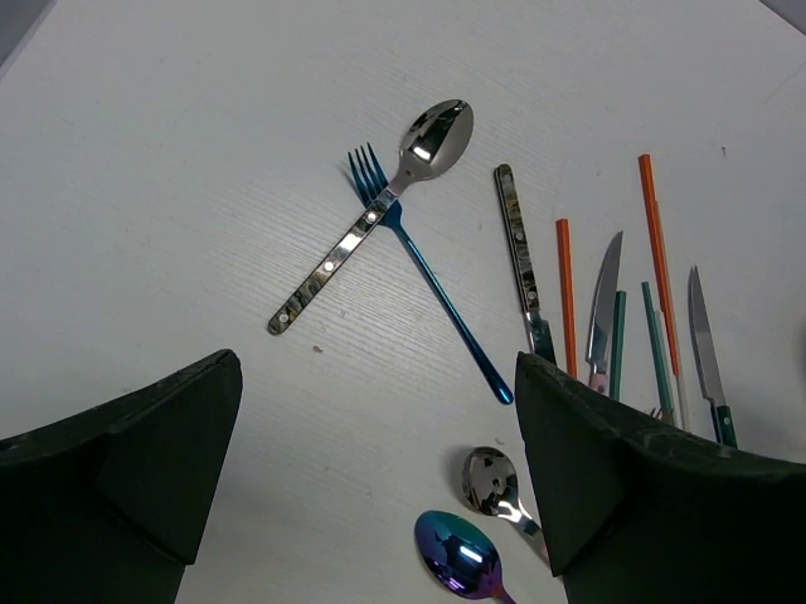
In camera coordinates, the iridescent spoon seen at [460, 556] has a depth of 33.4 centimeters.
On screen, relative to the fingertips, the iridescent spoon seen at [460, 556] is lower.
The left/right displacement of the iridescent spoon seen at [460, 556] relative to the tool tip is 5.1 centimeters right.
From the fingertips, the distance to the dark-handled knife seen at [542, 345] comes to 25.7 centimeters.
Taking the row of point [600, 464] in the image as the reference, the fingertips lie above it.
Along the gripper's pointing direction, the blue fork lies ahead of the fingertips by 21.3 centimeters.
